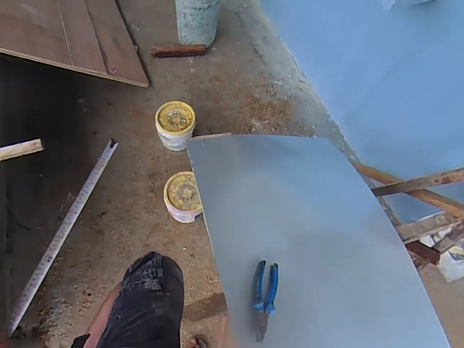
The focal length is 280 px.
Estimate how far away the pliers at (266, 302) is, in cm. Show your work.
Edges: (265, 260), (259, 342)
Actual size parallel to the image plane ~ 21.3 cm
Apparent size = sqrt((265 - 259)**2 + (342 - 260)**2) = 82 px
Distance from the camera = focal length * actual size / apparent size = 280 * 21.3 / 82 = 72.7 cm
